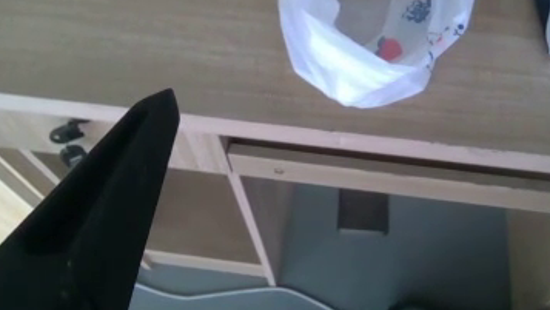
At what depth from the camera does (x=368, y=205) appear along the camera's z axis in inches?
46.06

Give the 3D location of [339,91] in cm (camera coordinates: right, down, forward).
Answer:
(5.5, -5.2, 41.7)

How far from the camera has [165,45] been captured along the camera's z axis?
51.4cm

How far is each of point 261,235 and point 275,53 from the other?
42.2 centimetres

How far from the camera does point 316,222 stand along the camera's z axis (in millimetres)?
1170

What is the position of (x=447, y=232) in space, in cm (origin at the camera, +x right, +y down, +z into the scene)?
(39.4, 17.6, 113.2)

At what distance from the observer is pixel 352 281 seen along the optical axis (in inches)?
43.36

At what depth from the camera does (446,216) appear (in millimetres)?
1151

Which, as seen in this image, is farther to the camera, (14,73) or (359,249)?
(359,249)

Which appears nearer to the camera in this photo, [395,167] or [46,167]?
[395,167]

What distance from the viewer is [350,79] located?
40.0 cm

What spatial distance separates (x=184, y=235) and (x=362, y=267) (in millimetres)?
387

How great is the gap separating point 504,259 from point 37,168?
3.052 feet

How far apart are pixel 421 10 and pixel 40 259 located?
0.48 m

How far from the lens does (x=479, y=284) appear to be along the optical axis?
1.07m

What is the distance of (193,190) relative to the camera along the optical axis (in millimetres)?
1094

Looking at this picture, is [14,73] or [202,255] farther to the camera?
[202,255]
